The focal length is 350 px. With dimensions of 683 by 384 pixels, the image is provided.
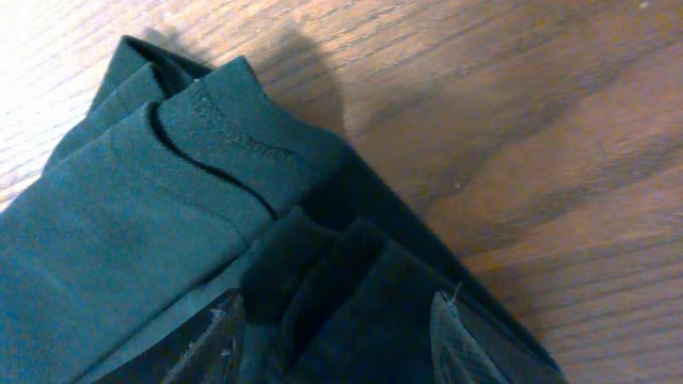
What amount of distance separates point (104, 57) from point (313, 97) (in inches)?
4.35

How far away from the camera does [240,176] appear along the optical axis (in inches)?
4.32

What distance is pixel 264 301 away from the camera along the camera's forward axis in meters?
0.112

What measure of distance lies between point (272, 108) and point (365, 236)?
0.048m

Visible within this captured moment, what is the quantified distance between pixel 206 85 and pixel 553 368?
12.4 cm

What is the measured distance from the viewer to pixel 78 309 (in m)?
0.135

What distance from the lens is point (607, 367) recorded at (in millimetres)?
91

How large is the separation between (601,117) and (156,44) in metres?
0.168

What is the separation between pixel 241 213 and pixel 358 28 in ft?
0.248

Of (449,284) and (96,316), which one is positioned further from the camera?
(96,316)

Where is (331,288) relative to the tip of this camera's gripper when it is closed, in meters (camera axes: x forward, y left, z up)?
(0.016, 0.002, 0.003)

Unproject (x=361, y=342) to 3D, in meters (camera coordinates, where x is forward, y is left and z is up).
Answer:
(0.109, -0.007, -0.048)

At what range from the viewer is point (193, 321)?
7.2 cm

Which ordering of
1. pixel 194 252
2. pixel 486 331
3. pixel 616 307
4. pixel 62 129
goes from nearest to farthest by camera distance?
pixel 486 331, pixel 616 307, pixel 194 252, pixel 62 129

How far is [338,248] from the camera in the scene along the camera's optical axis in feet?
0.363

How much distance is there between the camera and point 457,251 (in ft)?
0.345

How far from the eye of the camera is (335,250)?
111 millimetres

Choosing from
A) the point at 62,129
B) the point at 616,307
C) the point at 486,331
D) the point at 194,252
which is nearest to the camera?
the point at 486,331

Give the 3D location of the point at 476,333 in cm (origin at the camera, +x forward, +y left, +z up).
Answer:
(6.9, -2.8, -2.9)

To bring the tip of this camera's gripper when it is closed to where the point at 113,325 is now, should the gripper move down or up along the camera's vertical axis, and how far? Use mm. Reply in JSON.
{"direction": "down", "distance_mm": 19}

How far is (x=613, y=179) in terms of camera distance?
93 millimetres

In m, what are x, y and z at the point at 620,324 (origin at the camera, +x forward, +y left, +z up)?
(0.091, -0.075, -0.036)

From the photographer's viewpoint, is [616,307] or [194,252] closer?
[616,307]

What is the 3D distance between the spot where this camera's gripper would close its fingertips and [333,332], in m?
0.019

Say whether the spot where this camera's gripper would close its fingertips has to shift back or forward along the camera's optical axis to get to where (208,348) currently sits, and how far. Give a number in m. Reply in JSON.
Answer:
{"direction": "back", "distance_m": 0.025}

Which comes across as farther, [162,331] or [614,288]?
[162,331]
